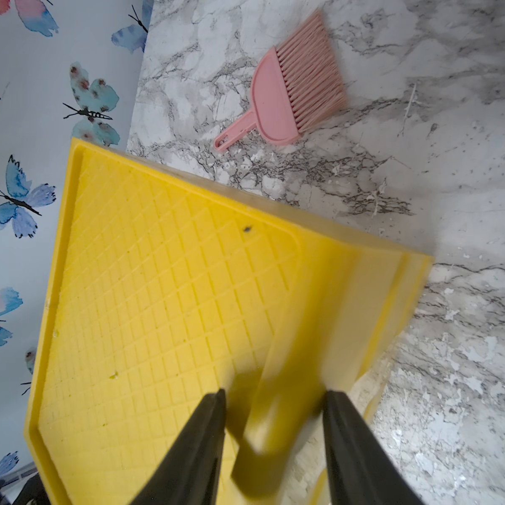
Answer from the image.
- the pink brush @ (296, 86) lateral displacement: 3.2 cm to the right.
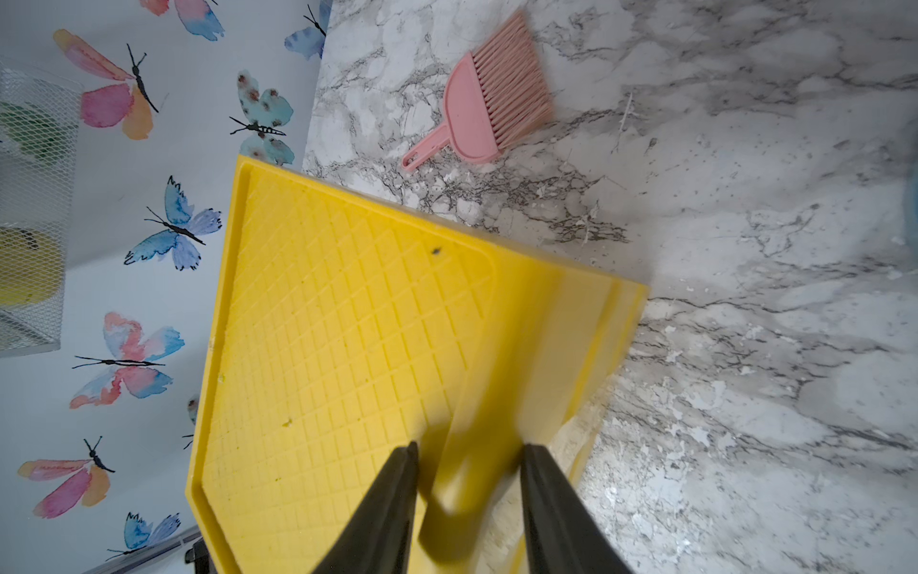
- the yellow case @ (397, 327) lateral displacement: 2.1 cm to the left.
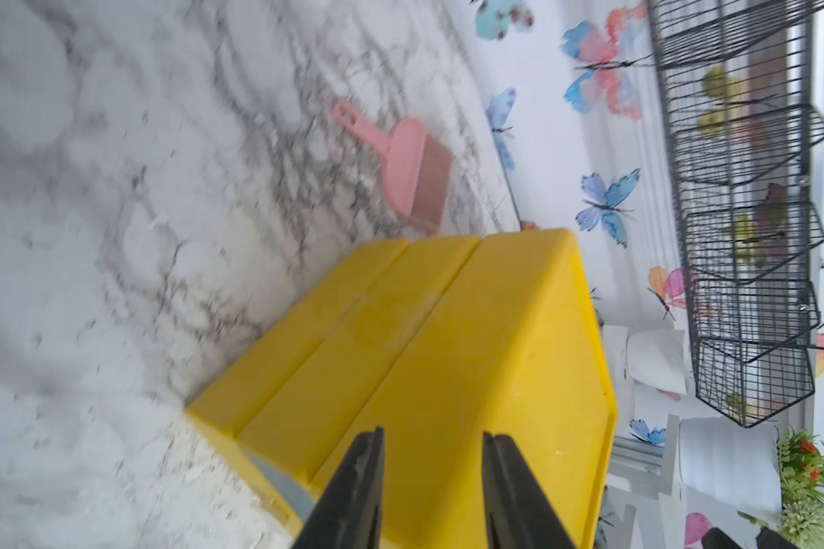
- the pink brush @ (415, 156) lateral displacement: 1.7 cm to the left.
